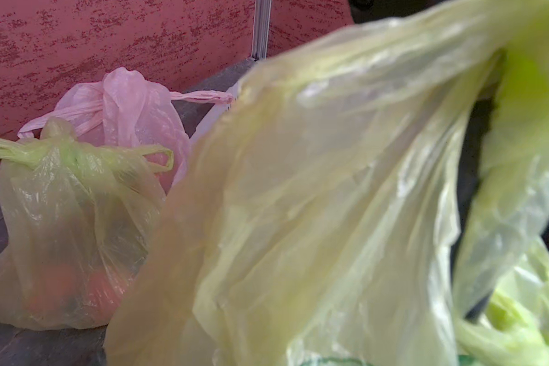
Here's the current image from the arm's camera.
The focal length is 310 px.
<question>Should the gripper move to the right or to the left in order to pull away from the knotted yellow bag near (69, 237)?</question>
<answer>right</answer>
<question>Gripper needs clearance from the pink bag near (137, 113). Right or left?</question>
<answer>right</answer>
<question>Tell me if the knotted yellow bag near (69, 237) is up or down from the pink bag near (137, 113) in this photo.</question>
<answer>down</answer>
